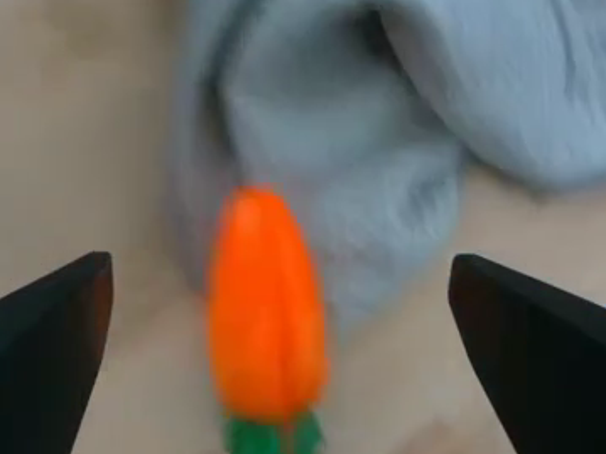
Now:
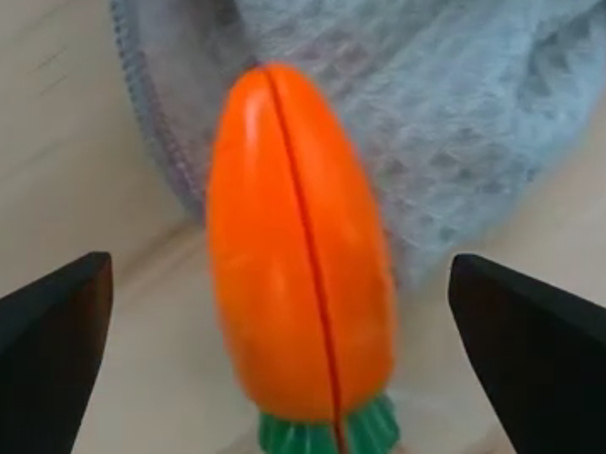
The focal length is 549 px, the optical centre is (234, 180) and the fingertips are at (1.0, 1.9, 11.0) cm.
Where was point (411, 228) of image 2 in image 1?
[338, 299]
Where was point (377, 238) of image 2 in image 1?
[318, 302]
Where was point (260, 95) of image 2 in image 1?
[251, 206]
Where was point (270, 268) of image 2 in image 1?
[251, 316]
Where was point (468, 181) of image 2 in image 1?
[373, 270]
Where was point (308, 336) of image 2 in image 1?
[273, 360]
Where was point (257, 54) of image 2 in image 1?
[247, 183]
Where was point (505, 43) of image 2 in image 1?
[396, 185]
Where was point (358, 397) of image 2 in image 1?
[302, 406]
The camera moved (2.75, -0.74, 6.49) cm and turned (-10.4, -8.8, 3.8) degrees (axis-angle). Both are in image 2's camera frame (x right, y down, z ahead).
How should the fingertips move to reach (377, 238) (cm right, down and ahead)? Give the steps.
Same point in image 1: (318, 302)
Lens distortion: small
With the camera's turn undone = (318, 302) rotated by (10.4, 8.8, -3.8) degrees = (409, 194)
Shift in y = 194 - 238 = -44 px
Pixels from centre = 194 - 180 = 14 px
Depth = (focal length × move down - pixels from centre × move ahead) / shift = (549 × (-0.74) - 14 × 6.49) / (-44) = (-406.26 - 90.86) / (-44) = -497.12 / (-44) = 11.3 cm
Right of the camera = (x - centre x) × depth / focal length = (377 - 234) × 11.3 / 549 = 2.9 cm
Down from the camera = (y - centre y) × depth / focal length = (238 - 180) × 11.3 / 549 = 1.2 cm
Offset = (right, down, depth) - fingertips = (2.9, 1.2, 11.3) - (1.0, 1.9, 11.0) = (1.9, -0.7, 0.3) cm
Between the fingers? maybe
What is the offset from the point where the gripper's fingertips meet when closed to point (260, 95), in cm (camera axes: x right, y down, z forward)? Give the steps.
Same point in image 1: (251, 206)
Lens distortion: small
With the camera's turn undone = (251, 206) rotated by (10.4, 8.8, -3.8) degrees = (336, 101)
Shift in x = 336 - 260 = 76 px
Pixels from centre = 336 - 234 = 102 px
Depth = (focal length × move right - pixels from centre × move ahead) / shift = (549 × 2.75 - 102 × 6.49) / 76 = (1509.75 - 661.98) / 76 = 847.77 / 76 = 11.2 cm
Right of the camera = (x - centre x) × depth / focal length = (260 - 234) × 11.2 / 549 = 0.5 cm
Down from the camera = (y - centre y) × depth / focal length = (95 - 180) × 11.2 / 549 = -1.7 cm
Offset = (right, down, depth) - fingertips = (0.5, -1.7, 11.2) - (1.0, 1.9, 11.0) = (-0.5, -3.6, 0.2) cm
Between the fingers? no
